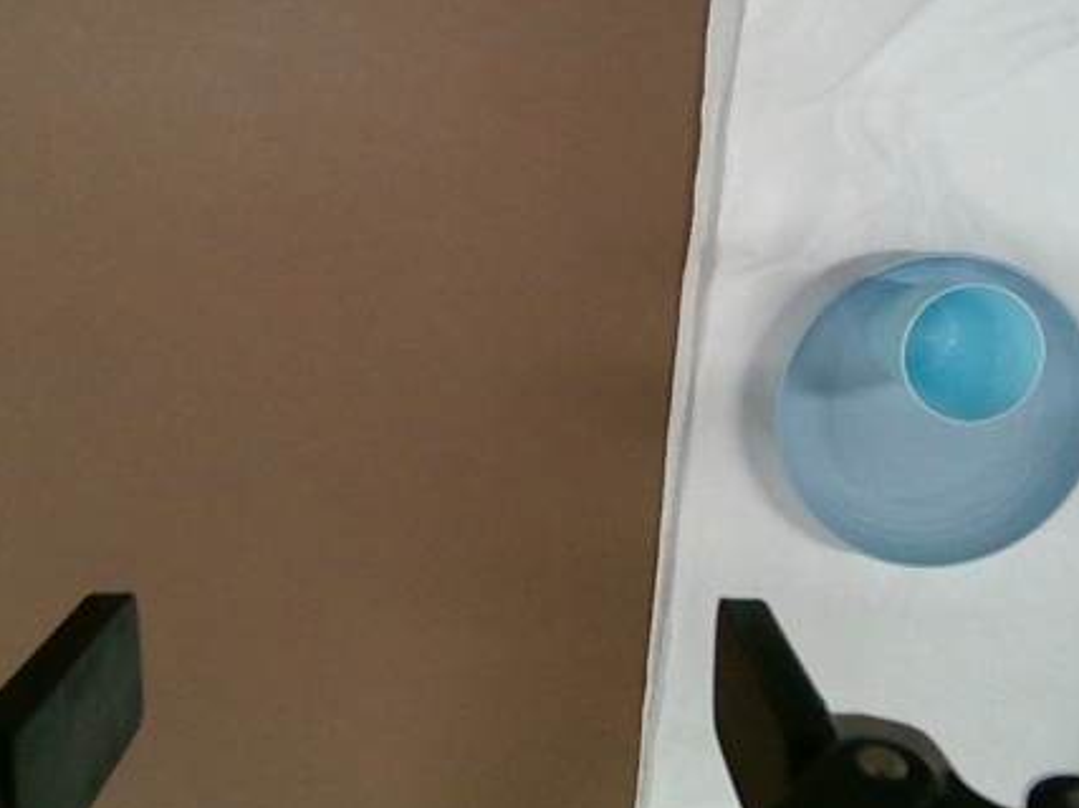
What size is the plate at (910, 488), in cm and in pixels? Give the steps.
Actual size ≈ 20.1 cm
Opposite edges: (822, 526), (1053, 296)
Apparent size = √((1053 - 822)² + (526 - 296)²) = 326 px
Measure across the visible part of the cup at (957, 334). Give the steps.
Actual size ≈ 8.3 cm
Opposite edges: (957, 284), (957, 420)
Apparent size = 420 - 284 = 136 px
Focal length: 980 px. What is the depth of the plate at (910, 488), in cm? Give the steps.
Distance from the camera = focal length · actual size / apparent size = 980 · 20.1 / 326 = 60.4 cm
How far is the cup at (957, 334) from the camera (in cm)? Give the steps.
Distance from the camera = focal length · actual size / apparent size = 980 · 8.3 / 136 = 59.8 cm
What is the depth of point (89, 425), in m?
0.64
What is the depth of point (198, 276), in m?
0.62
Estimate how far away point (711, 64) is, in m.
0.59
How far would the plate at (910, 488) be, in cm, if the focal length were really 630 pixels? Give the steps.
Distance from the camera = focal length · actual size / apparent size = 630 · 20.1 / 326 = 38.8 cm
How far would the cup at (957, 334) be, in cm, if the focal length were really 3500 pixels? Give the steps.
Distance from the camera = focal length · actual size / apparent size = 3500 · 8.3 / 136 = 213.6 cm
